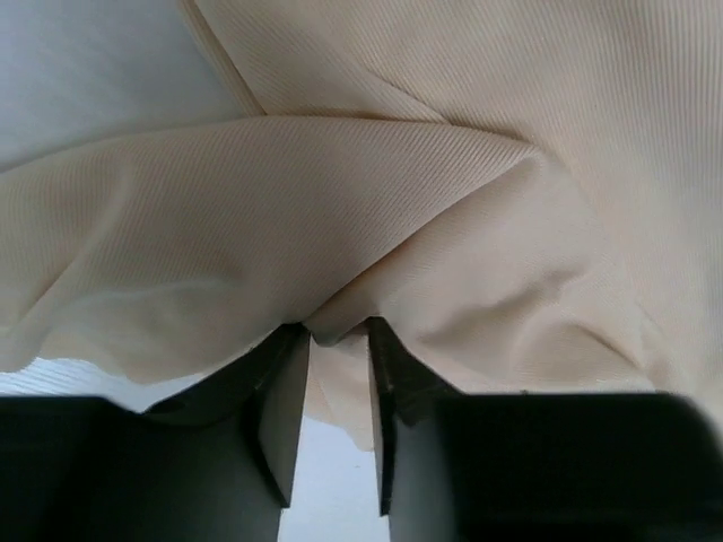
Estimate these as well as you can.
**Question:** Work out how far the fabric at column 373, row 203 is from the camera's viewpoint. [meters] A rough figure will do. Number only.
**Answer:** 0.11

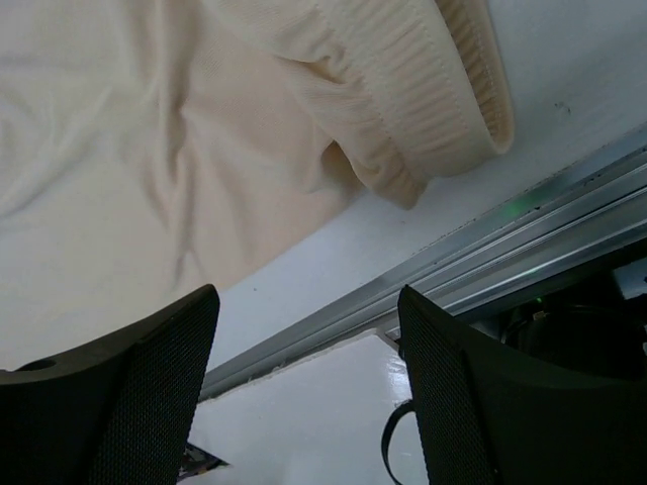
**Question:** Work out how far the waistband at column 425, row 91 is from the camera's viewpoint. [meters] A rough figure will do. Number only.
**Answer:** 0.12

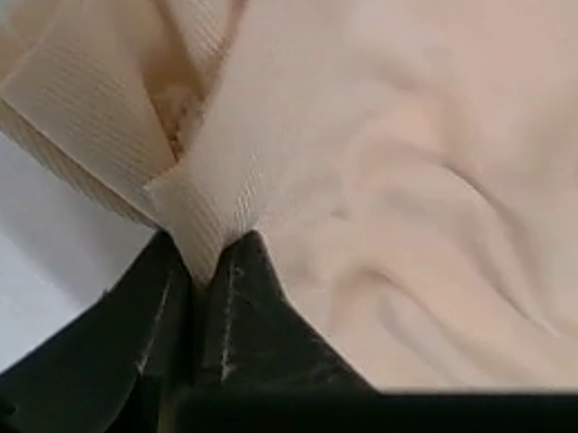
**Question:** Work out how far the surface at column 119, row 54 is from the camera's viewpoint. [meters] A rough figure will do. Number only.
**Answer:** 0.21

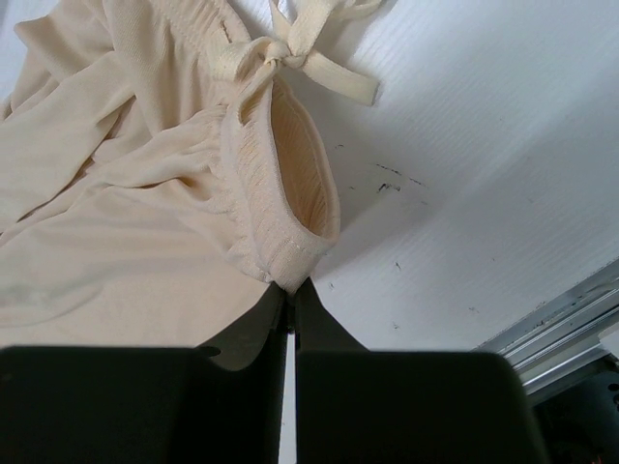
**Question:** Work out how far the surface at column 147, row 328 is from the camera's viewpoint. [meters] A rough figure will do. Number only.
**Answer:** 0.34

